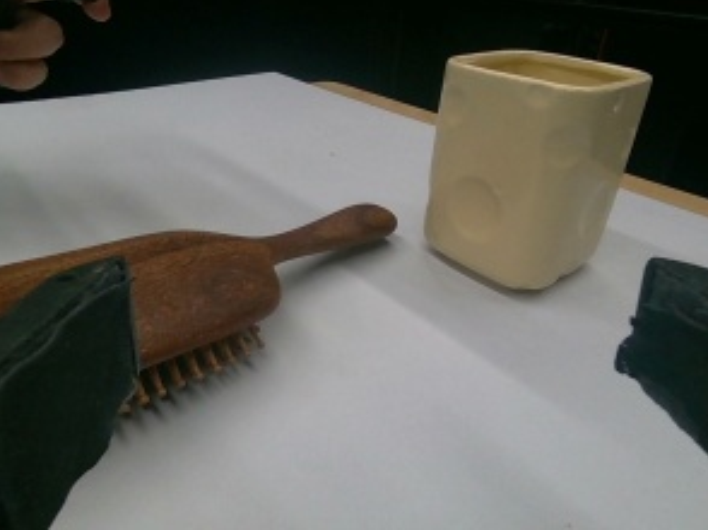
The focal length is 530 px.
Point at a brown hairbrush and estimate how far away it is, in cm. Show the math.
Location: (203, 275)
Edges: (135, 239), (165, 393)
Apparent span = sqrt((165 - 135)**2 + (393 - 239)**2) = 157 px
True span ~ 6.4 cm
Distance from the camera = focal length * true span / apparent span = 530 * 6.4 / 157 = 21.6 cm
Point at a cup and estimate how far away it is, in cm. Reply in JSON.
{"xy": [540, 109], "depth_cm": 22.9}
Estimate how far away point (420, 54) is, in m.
1.57
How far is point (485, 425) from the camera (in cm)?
20.1
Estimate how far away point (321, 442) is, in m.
0.19
